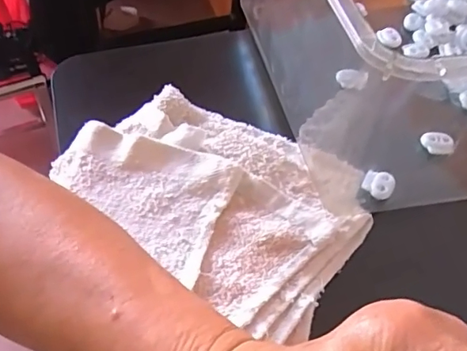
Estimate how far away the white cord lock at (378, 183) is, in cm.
33.5
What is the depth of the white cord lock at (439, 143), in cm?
36.1
